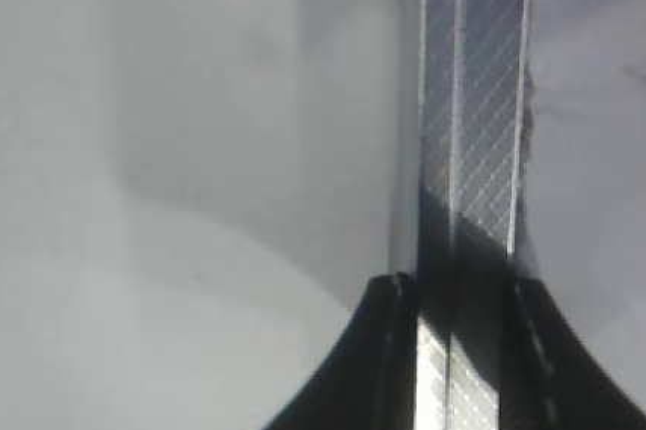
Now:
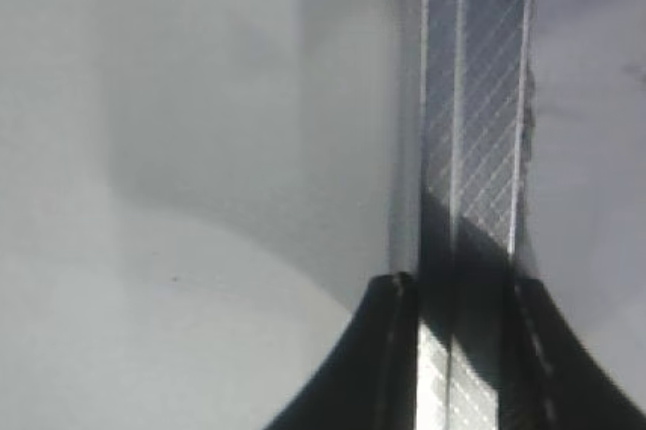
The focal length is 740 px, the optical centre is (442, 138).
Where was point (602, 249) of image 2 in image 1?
[614, 254]
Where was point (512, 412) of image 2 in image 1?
on the gripper
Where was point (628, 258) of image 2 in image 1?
[640, 263]
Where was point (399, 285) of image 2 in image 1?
on the gripper
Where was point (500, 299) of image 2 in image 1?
on the gripper
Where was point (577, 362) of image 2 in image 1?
on the gripper
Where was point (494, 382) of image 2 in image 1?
moved
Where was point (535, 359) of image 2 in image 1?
on the gripper
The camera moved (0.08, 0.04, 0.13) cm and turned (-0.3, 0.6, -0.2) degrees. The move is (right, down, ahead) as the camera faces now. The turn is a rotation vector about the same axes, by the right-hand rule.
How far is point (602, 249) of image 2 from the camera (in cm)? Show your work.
Same point in image 1: (614, 254)
Lens distortion: small
Corrected for the turn = (614, 254) rotated by (0.3, -0.6, 0.2) degrees = (605, 250)
Disparity in x = 605 − 602 = 3 px, too small to triangulate
Depth ≈ 11.9 cm
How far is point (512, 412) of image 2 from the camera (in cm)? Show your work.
Same point in image 1: it moves with the camera, so can't triangulate
Depth ≈ 9.9 cm
